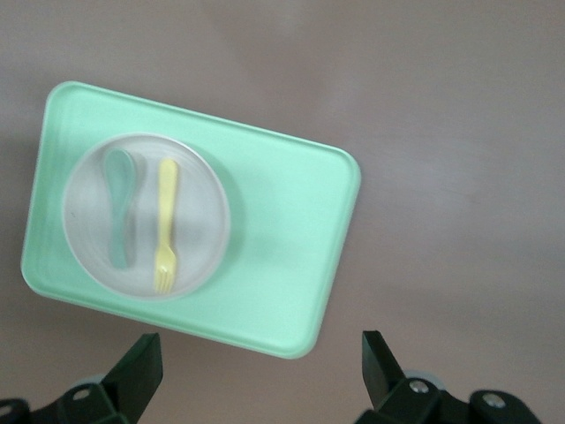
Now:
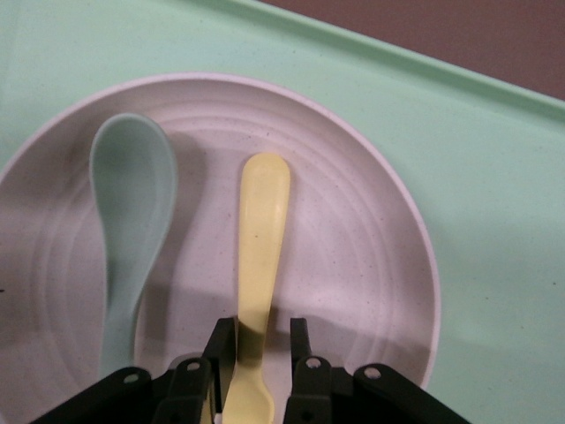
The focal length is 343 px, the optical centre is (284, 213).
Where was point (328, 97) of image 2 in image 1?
[190, 133]
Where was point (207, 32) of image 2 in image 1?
[142, 110]
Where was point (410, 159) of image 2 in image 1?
[224, 155]
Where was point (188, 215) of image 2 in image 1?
[140, 182]
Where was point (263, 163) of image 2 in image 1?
[164, 160]
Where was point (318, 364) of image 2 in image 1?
on the gripper
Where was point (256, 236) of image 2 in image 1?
[164, 188]
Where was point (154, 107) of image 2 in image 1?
[123, 141]
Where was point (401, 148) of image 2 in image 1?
[220, 151]
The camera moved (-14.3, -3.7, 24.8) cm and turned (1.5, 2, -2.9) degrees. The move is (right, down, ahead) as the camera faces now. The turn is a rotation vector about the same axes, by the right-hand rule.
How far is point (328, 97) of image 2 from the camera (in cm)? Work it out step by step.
Same point in image 1: (190, 133)
Lens distortion: small
Corrected for the turn = (190, 133) rotated by (-1.5, -2, 2.9) degrees = (182, 137)
Shift in x = 182 - 328 = -146 px
Pixels from centre = 182 - 284 = -102 px
Depth = (focal length * move right - pixels from centre * move ahead) / shift = (343 * (-14.3) - (-102) * 24.8) / (-146) = (-4904.9 - (-2529.6)) / (-146) = -2375.3 / (-146) = 16.3 cm
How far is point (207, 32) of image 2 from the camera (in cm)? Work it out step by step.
Same point in image 1: (142, 110)
Lens distortion: small
Corrected for the turn = (142, 110) rotated by (-1.5, -2, 2.9) degrees = (134, 111)
Shift in y = 111 - 32 = 79 px
Pixels from centre = 111 - 213 = -102 px
Depth = (focal length * move down - pixels from centre * move ahead) / shift = (343 * (-3.7) - (-102) * 24.8) / 79 = (-1269.1 - (-2529.6)) / 79 = 1260.5 / 79 = 16.0 cm
